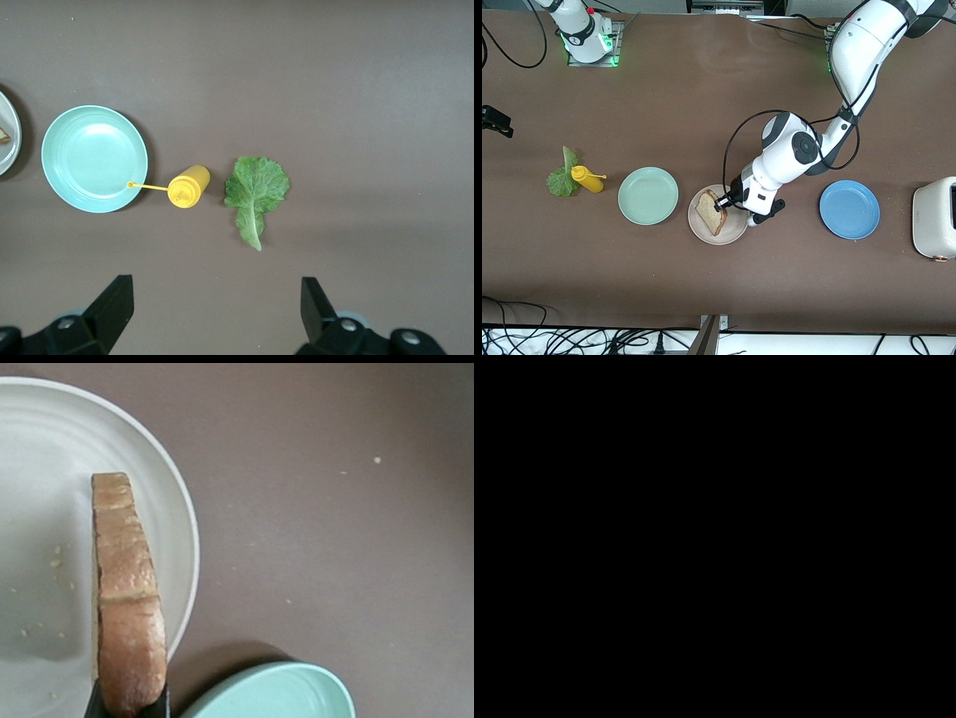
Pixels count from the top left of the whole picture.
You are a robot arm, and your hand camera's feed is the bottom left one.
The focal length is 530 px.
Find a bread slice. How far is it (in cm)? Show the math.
Pixel: (127, 614)
Edges: (97, 600), (160, 598)
Apparent size = √((160 - 97)² + (600 - 598)²) = 63 px
Real size ≈ 1.7 cm
Depth = focal length · real size / apparent size = 530 · 1.7 / 63 = 14.3 cm
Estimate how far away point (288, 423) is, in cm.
34.6
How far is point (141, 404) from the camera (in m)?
0.288
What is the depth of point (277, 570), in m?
0.375
